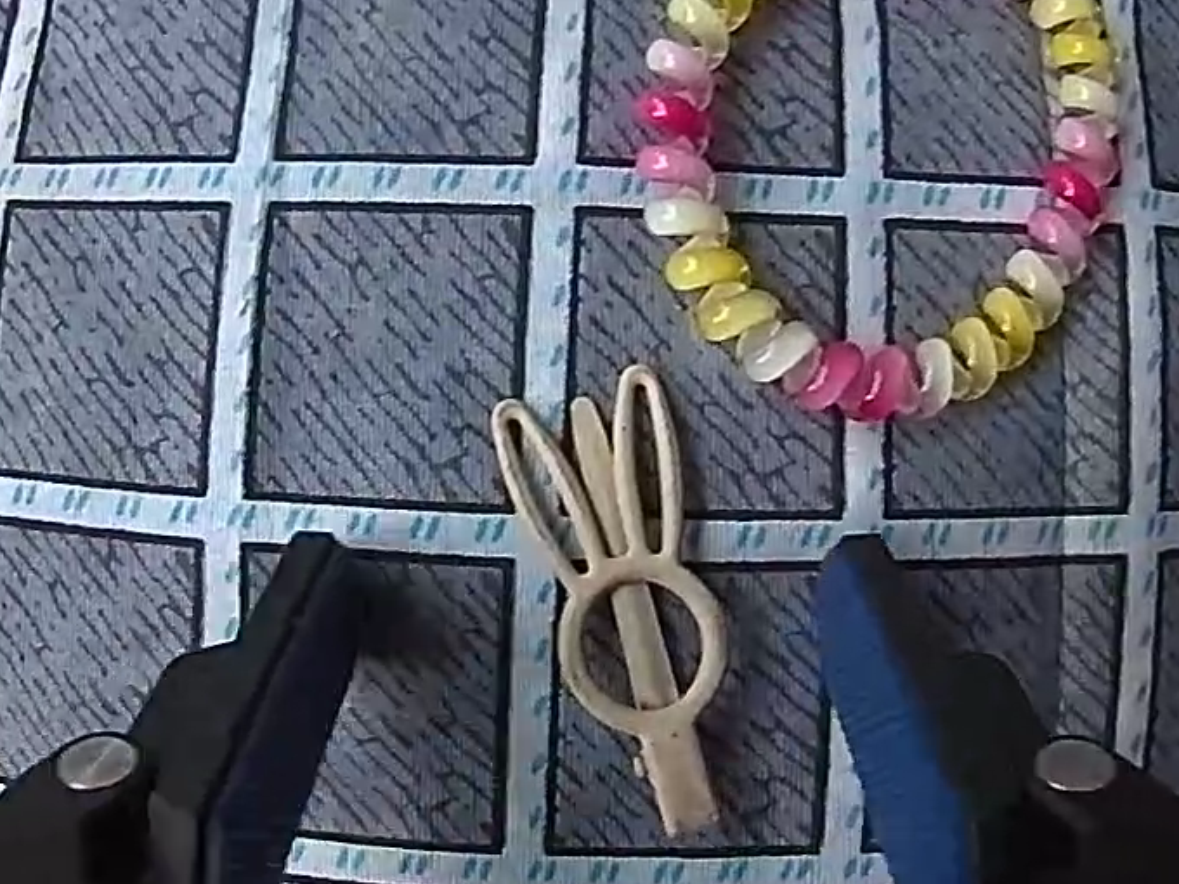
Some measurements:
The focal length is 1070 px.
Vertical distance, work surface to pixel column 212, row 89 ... 0.0 cm.
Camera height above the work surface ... 12.9 cm.
